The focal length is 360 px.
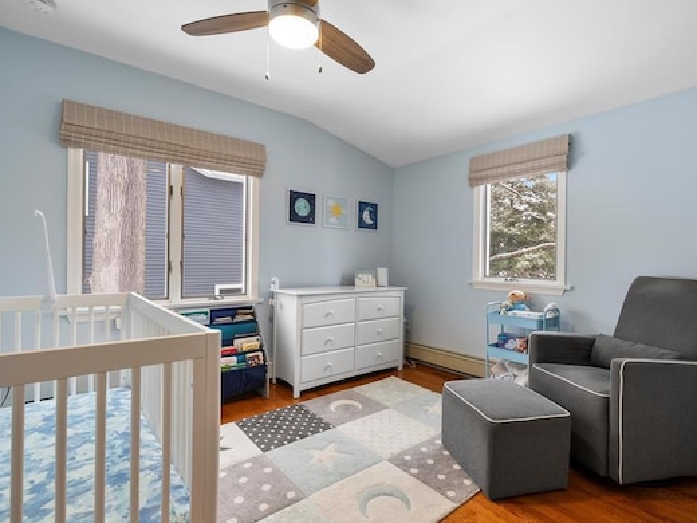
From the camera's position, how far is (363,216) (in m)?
3.85

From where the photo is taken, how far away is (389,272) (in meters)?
4.15

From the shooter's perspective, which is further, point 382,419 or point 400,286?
point 400,286

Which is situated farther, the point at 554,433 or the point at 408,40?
the point at 408,40

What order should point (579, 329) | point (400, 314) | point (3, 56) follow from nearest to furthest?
1. point (3, 56)
2. point (579, 329)
3. point (400, 314)

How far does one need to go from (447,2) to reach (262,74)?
4.44ft

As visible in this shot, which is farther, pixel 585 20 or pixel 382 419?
pixel 382 419

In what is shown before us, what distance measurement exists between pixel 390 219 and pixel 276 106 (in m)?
1.70

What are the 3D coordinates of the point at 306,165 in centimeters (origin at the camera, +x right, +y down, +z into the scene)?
(-39, -89, 342)

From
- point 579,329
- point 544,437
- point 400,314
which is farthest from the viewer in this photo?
point 400,314

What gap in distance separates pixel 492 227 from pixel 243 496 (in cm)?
282

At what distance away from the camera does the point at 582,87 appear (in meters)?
2.38

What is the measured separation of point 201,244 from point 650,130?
330 cm

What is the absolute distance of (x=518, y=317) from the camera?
279 centimetres

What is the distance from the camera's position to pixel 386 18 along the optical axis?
2003mm

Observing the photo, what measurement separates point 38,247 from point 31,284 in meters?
0.23

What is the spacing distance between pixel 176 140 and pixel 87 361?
224 cm

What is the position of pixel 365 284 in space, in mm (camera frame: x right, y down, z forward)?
(174, 238, 3645)

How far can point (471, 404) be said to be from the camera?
1765 millimetres

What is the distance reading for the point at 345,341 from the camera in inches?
122

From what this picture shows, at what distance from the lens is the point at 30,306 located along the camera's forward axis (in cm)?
177

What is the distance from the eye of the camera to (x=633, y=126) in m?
2.44

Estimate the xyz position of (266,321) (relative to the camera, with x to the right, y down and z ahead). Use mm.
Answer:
(-714, 522, 3176)
